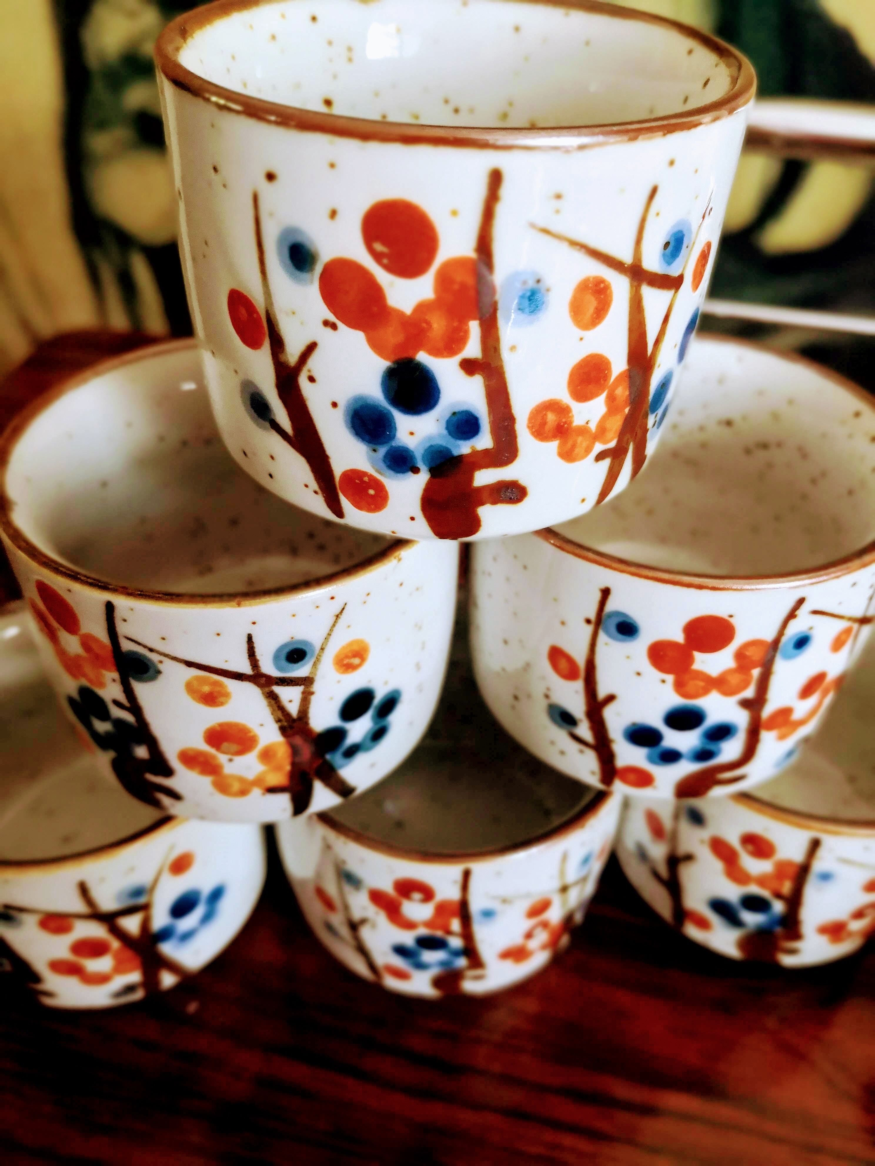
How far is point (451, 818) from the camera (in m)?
0.188
